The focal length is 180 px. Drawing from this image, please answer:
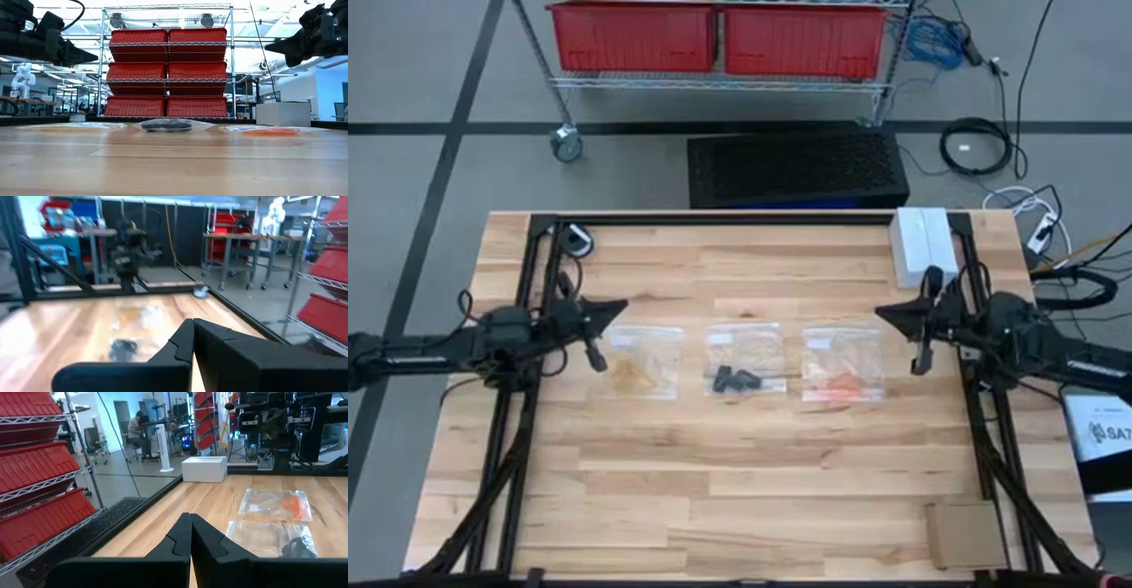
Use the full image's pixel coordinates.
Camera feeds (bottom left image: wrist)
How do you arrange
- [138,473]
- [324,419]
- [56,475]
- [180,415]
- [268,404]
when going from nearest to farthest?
[268,404] < [324,419] < [56,475] < [138,473] < [180,415]

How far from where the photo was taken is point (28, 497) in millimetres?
992

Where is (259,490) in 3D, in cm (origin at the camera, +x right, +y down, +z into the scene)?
(26.4, -0.3, 55.4)

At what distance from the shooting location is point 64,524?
3.661 ft

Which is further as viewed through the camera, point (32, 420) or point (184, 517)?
point (32, 420)

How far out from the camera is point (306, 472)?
0.610 meters

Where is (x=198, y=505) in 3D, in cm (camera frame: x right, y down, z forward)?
(6.8, 4.0, 51.8)

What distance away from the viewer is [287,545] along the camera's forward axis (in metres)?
0.319

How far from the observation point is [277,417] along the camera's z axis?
46.0 cm

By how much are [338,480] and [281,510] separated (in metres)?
0.286

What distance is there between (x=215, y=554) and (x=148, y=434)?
457.9 cm

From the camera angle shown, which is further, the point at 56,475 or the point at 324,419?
the point at 56,475

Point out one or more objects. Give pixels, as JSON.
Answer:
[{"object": "orange bands", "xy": [292, 505]}]

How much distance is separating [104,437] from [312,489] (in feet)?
17.722

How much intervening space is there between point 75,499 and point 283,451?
1.259m

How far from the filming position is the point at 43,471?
3.235 ft

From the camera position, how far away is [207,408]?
140.10 inches

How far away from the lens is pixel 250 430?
0.537 meters
